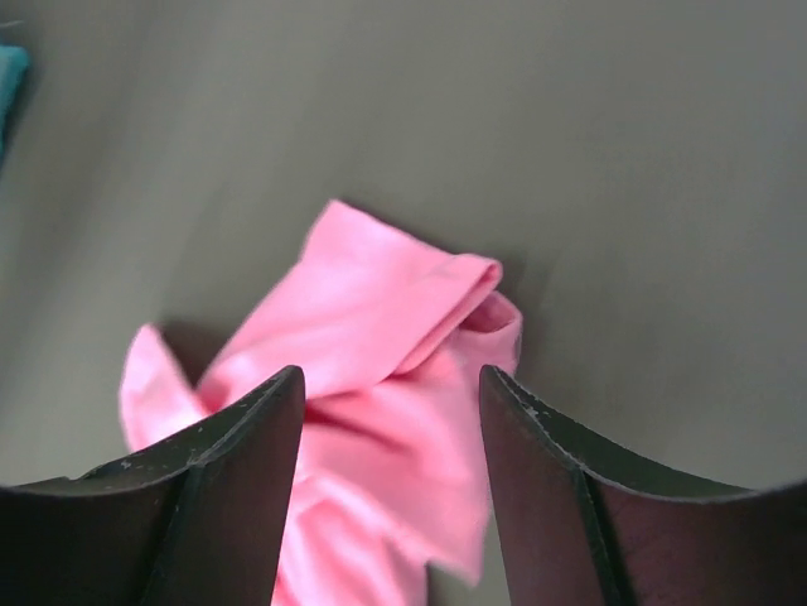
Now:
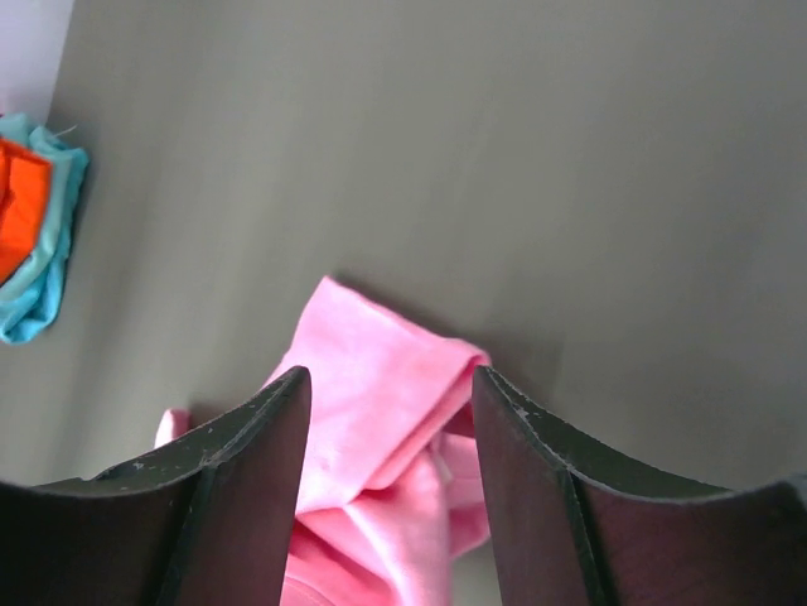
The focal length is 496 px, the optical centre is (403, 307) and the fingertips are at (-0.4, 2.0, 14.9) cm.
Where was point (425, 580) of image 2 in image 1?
[456, 439]
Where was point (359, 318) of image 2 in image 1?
[371, 236]
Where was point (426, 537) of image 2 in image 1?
[456, 404]
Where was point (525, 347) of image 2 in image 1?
[521, 266]
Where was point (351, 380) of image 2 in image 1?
[366, 287]
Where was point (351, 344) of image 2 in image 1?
[364, 257]
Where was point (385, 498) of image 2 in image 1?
[409, 378]
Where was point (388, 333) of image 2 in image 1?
[402, 249]
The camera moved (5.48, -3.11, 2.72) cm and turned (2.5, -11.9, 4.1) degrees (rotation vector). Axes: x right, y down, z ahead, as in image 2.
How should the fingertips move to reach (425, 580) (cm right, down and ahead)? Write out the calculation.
Same point in image 1: (456, 439)
Lens distortion: small
Corrected for the turn = (456, 439) rotated by (-2.5, 11.9, -4.1) degrees = (576, 461)
Parallax in x = 576 - 425 = 151 px
Pixels from centre = 576 - 403 = 173 px
Depth = (focal length · move right - pixels from centre · move ahead) / parallax = (496 · 5.48 - 173 · 2.72) / 151 = (2718.08 - 470.56) / 151 = 2247.52 / 151 = 14.9 cm
Right of the camera = (x - centre x) · depth / focal length = (425 - 403) · 14.9 / 496 = 0.7 cm
Down from the camera = (y - centre y) · depth / focal length = (580 - 307) · 14.9 / 496 = 8.2 cm
From the fingertips = (right, down, depth) - fingertips = (0.7, 8.2, 14.9) - (-0.4, 2.0, 14.9) = (1.1, 6.2, 0.0) cm
Would closing now pinch that exact spot? no
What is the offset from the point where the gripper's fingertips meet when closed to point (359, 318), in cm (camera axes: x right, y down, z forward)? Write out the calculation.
Same point in image 1: (371, 236)
Lens distortion: small
Corrected for the turn = (371, 236) rotated by (-2.5, 11.9, -4.1) degrees = (470, 256)
Parallax in x = 470 - 359 = 111 px
Pixels from centre = 470 - 403 = 67 px
Depth = (focal length · move right - pixels from centre · move ahead) / parallax = (496 · 5.48 - 67 · 2.72) / 111 = (2718.08 - 182.24) / 111 = 2535.84 / 111 = 22.8 cm
Right of the camera = (x - centre x) · depth / focal length = (359 - 403) · 22.8 / 496 = -2.0 cm
Down from the camera = (y - centre y) · depth / focal length = (318 - 307) · 22.8 / 496 = 0.5 cm
From the fingertips = (right, down, depth) - fingertips = (-2.0, 0.5, 22.8) - (-0.4, 2.0, 14.9) = (-1.6, -1.5, 7.9) cm
Would closing now pinch that exact spot? no
